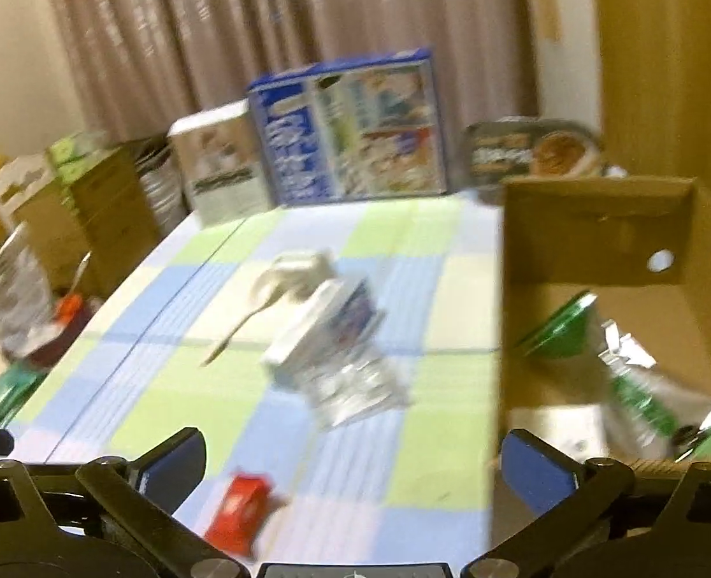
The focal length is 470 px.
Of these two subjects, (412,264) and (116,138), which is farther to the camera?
(116,138)

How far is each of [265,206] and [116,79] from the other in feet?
4.709

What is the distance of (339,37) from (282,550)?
5.034 feet

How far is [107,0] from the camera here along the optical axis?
1471mm

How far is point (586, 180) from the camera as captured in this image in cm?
41.7

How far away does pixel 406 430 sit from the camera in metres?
0.382

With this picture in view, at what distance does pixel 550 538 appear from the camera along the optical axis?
0.061 meters

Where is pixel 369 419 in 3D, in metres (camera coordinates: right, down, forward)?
(0.012, 0.112, 0.400)

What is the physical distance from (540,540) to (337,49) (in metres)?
1.633

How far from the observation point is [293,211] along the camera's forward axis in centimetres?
78.5

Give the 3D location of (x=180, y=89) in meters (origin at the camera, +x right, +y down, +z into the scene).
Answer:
(-0.648, -0.754, 1.598)

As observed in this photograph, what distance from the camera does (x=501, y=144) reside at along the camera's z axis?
0.629 meters

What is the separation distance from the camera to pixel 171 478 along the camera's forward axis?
100mm

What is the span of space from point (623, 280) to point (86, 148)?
1.582 meters

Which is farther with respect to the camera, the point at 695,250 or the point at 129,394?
the point at 129,394

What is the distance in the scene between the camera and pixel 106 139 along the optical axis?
146.8 centimetres

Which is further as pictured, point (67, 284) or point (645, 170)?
point (67, 284)

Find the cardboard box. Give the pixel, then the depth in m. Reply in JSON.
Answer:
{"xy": [598, 235], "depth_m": 0.444}
